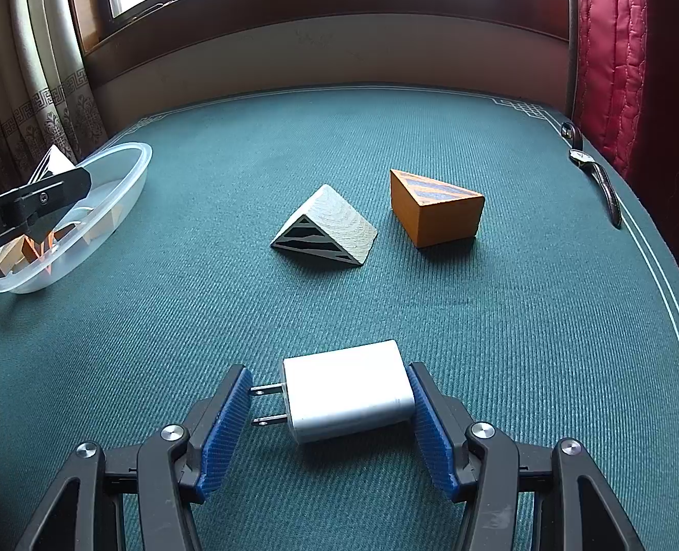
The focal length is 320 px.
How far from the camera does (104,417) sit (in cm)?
11.4

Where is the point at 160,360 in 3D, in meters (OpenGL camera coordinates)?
(-0.090, -0.042, -0.136)

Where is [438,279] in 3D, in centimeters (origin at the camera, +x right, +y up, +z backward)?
(5.0, -0.2, -15.6)

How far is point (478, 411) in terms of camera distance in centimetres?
10.8

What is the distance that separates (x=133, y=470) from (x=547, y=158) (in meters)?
0.35

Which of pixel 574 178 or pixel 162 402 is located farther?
pixel 574 178

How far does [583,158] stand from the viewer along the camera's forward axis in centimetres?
23.0

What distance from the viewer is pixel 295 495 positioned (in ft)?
0.31

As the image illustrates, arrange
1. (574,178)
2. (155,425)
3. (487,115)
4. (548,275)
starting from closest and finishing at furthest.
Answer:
(155,425)
(548,275)
(574,178)
(487,115)

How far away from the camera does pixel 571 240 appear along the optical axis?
6.57 inches

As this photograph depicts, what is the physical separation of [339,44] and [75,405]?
556mm

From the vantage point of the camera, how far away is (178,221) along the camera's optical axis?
0.22m

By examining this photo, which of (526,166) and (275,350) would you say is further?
(526,166)

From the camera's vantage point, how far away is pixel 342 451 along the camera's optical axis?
10.5cm

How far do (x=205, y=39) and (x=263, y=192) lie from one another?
46.9 centimetres

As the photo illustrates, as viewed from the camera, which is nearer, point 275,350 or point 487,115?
point 275,350

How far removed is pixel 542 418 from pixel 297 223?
0.487 feet

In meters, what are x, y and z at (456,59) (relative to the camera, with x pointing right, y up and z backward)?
(0.186, 0.340, -0.387)

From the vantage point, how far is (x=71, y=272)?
0.19 m

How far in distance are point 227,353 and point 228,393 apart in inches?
1.89

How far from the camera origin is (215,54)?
0.45 m

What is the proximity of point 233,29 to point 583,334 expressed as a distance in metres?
0.63

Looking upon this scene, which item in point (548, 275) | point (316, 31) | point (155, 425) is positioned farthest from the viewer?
point (316, 31)
